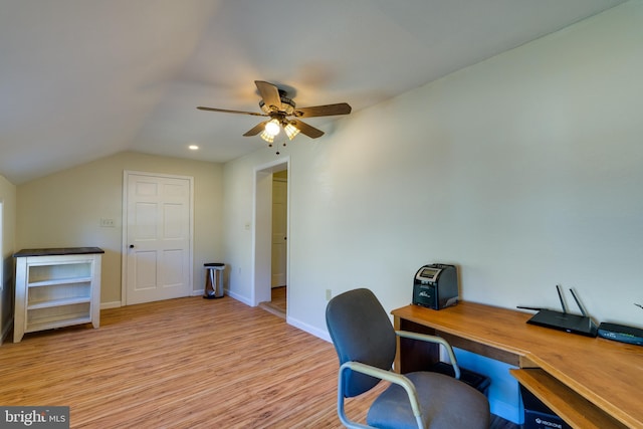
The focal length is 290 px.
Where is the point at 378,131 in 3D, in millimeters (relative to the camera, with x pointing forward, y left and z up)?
(2637, -524, 769)

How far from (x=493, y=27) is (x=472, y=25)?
0.13 m

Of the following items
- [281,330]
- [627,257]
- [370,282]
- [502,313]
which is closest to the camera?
[627,257]

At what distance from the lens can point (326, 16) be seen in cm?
150

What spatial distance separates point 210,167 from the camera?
526 centimetres

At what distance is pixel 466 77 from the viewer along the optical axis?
206 cm

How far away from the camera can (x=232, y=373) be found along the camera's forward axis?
2.47m

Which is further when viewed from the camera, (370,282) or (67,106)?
(370,282)

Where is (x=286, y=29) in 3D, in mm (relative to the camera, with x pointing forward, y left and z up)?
(1605, 195, 1038)

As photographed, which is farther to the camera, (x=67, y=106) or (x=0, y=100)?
(x=67, y=106)

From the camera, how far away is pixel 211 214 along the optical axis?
529 cm

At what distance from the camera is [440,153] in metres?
2.19

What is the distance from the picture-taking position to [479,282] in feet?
6.44

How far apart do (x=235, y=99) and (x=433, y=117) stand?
168 cm

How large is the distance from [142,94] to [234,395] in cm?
243

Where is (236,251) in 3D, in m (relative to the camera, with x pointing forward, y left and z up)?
(4.91, 1.46, -0.64)

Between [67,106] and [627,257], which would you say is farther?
[67,106]

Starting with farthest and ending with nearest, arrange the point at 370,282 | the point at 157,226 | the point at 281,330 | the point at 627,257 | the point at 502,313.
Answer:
the point at 157,226, the point at 281,330, the point at 370,282, the point at 502,313, the point at 627,257

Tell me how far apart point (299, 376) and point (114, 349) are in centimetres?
200

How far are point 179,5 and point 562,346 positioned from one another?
7.72ft

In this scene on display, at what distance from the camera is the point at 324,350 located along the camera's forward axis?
9.63ft

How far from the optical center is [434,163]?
223 cm

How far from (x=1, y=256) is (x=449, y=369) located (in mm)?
4362
